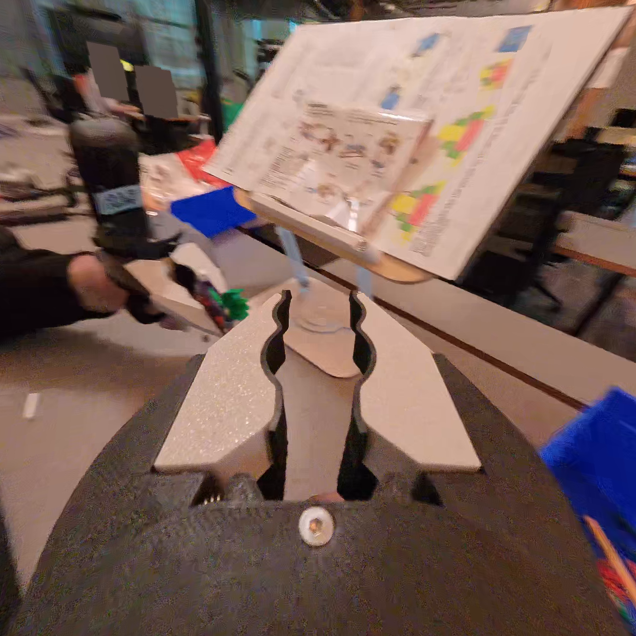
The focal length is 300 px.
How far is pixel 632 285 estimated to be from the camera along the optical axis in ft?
8.472

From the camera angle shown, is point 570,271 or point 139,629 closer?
point 139,629

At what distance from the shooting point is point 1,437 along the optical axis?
29.4cm

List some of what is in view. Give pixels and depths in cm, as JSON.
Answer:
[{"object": "printed instruction sheet", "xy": [418, 123], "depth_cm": 30.6}, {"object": "tilted stand", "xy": [322, 332], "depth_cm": 44.8}]

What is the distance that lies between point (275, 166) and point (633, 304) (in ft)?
10.515

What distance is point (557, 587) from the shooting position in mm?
45

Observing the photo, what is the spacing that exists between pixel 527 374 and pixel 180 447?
48.2 centimetres

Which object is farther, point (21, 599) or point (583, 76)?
point (583, 76)

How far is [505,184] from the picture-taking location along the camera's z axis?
0.261 metres

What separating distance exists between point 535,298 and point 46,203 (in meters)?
2.805

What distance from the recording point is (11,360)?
36.9 centimetres

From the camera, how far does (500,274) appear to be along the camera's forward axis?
4.362 feet

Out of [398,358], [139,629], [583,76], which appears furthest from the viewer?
[583,76]

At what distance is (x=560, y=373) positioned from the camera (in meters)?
0.420

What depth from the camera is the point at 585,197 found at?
1.916 m

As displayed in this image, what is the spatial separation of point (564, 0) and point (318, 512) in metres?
6.953

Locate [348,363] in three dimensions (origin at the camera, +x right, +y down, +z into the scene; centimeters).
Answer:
(4.3, 6.1, 40.3)

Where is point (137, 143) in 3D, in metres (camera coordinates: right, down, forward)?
(-0.141, -0.137, 0.235)
